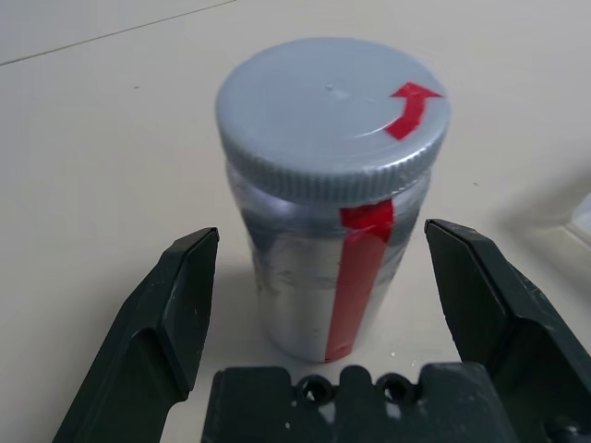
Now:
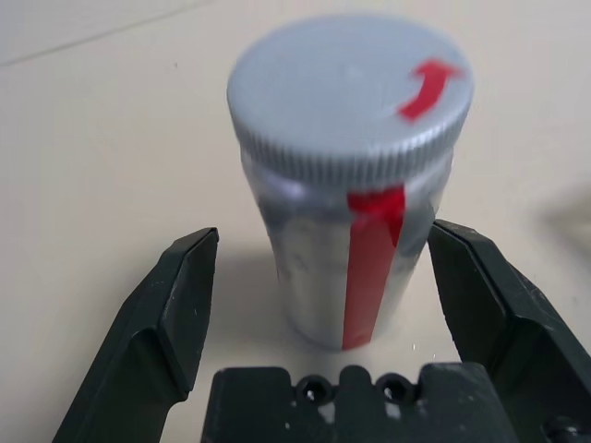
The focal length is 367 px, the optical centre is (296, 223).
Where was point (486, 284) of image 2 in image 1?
on the gripper
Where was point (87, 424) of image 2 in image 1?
on the gripper
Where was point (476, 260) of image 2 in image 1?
on the gripper
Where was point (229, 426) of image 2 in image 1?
on the gripper
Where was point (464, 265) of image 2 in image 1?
on the gripper
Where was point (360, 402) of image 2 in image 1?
on the gripper
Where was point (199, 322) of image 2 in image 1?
on the gripper
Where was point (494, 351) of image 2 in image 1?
on the gripper
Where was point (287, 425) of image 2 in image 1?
on the gripper
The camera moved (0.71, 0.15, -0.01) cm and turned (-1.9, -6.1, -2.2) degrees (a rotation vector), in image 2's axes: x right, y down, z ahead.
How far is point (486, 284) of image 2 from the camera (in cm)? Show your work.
Match in image 1: it moves with the camera, so can't triangulate
Estimated depth ≈ 8.6 cm
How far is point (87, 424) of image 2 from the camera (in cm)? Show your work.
Match in image 1: it moves with the camera, so can't triangulate
Estimated depth ≈ 6.1 cm
